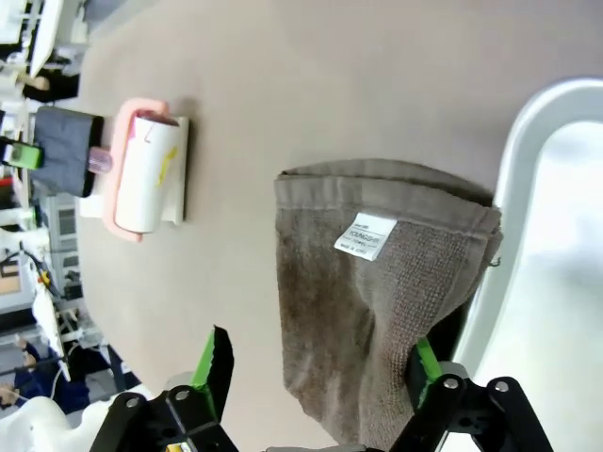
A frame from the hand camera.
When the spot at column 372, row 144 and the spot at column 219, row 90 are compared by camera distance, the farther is the spot at column 219, row 90.
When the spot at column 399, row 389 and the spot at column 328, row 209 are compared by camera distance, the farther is the spot at column 328, row 209.
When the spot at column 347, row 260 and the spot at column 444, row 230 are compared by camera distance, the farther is the spot at column 347, row 260.
